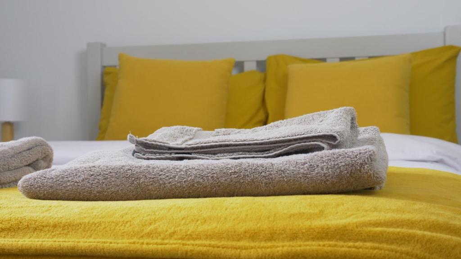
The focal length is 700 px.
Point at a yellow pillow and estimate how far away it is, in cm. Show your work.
Pixel: (237, 99)
Endpoints: (104, 99), (263, 101)
Apparent size = √((263 − 104)² + (101 − 99)²) = 159 px
Real size ≈ 65.0 cm
Depth = focal length × real size ÷ apparent size = 700 × 65.0 ÷ 159 = 286.2 cm
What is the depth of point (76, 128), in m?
3.326
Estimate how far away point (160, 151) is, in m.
1.457
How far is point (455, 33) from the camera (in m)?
2.814
